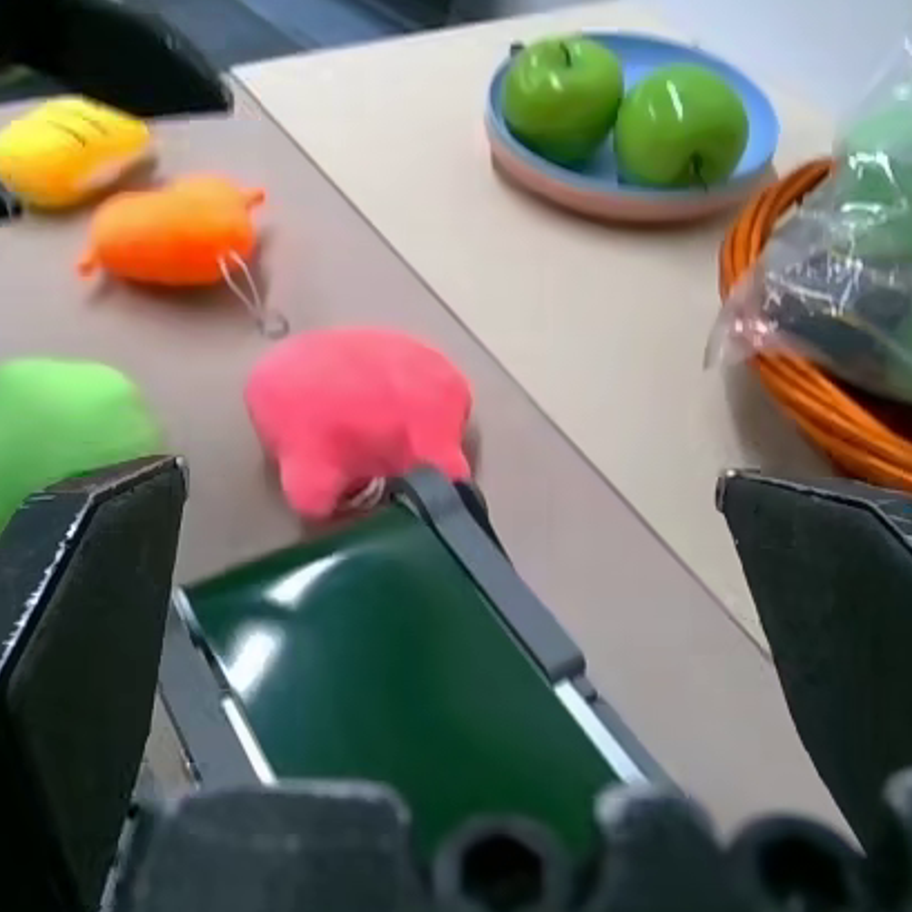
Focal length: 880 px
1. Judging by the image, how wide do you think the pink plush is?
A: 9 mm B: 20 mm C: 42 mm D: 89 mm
D
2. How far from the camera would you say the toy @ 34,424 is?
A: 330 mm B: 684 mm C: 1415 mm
A
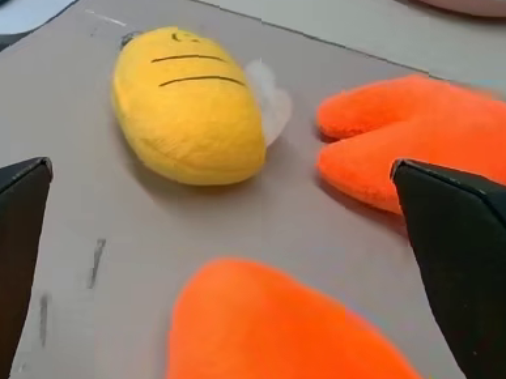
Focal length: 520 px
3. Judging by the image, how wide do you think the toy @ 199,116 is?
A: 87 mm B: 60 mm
A
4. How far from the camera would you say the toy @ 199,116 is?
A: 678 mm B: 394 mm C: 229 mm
C
